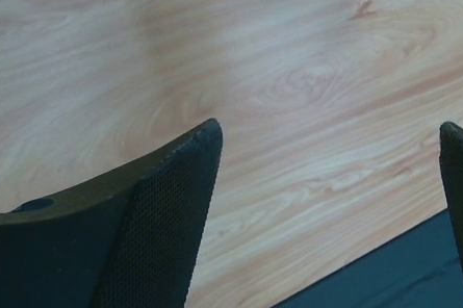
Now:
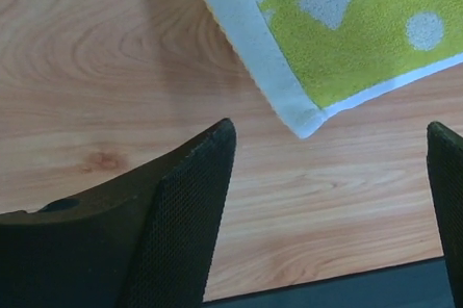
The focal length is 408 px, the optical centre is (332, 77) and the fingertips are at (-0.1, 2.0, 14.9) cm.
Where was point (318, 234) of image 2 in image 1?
[224, 279]
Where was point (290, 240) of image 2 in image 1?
[206, 289]
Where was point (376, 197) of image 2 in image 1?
[252, 236]
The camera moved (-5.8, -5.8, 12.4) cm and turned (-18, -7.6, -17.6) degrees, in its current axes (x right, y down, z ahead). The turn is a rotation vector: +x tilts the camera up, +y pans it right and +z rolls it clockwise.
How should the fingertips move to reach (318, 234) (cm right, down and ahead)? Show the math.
Match in image 1: (224, 279)
Lens distortion: small
Corrected for the turn = (224, 279) rotated by (18, 7.6, 17.6) degrees = (255, 106)
Disparity in y = 106 - 234 = -128 px
Pixels from centre = 106 - 77 = 29 px
Depth = (focal length * move down - pixels from centre * move ahead) / disparity = (408 * (-5.8) - 29 * 12.4) / (-128) = (-2366.4 - 359.6) / (-128) = -2726 / (-128) = 21.3 cm
Right of the camera = (x - centre x) * depth / focal length = (318 - 332) * 21.3 / 408 = -0.7 cm
Down from the camera = (y - centre y) * depth / focal length = (234 - 77) * 21.3 / 408 = 8.2 cm
From the fingertips = (right, down, depth) - fingertips = (-0.7, 8.2, 21.3) - (-0.1, 2.0, 14.9) = (-0.6, 6.2, 6.4) cm
Between the fingers? no
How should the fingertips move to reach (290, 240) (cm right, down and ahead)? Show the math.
Match in image 1: (206, 289)
Lens distortion: small
Corrected for the turn = (206, 289) rotated by (18, 7.6, 17.6) degrees = (239, 109)
Disparity in y = 109 - 240 = -131 px
Pixels from centre = 109 - 77 = 32 px
Depth = (focal length * move down - pixels from centre * move ahead) / disparity = (408 * (-5.8) - 32 * 12.4) / (-131) = (-2366.4 - 396.8) / (-131) = -2763.2 / (-131) = 21.1 cm
Right of the camera = (x - centre x) * depth / focal length = (290 - 332) * 21.1 / 408 = -2.2 cm
Down from the camera = (y - centre y) * depth / focal length = (240 - 77) * 21.1 / 408 = 8.4 cm
From the fingertips = (right, down, depth) - fingertips = (-2.2, 8.4, 21.1) - (-0.1, 2.0, 14.9) = (-2.1, 6.4, 6.2) cm
Between the fingers? no
